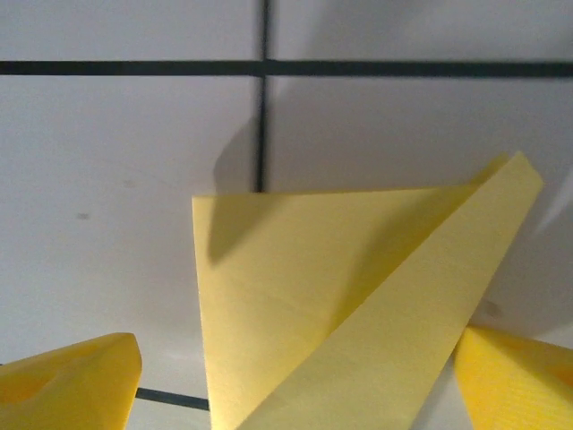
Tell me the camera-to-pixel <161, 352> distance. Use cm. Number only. 11.0
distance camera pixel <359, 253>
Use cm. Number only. 9.3
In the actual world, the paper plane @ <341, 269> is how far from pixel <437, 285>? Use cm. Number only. 2.4
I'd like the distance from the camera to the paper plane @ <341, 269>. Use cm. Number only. 9.4
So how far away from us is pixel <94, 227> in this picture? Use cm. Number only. 10.8
